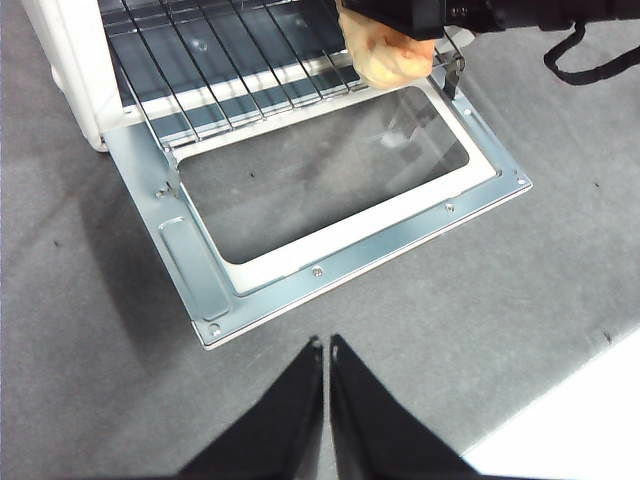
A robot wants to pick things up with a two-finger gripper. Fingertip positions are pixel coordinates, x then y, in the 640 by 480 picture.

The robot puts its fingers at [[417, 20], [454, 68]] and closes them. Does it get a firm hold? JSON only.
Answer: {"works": false, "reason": "slips"}

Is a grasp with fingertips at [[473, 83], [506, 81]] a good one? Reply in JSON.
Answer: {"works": false, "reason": "misses"}

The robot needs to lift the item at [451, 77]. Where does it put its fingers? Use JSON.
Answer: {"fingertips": [[424, 89], [468, 73]]}

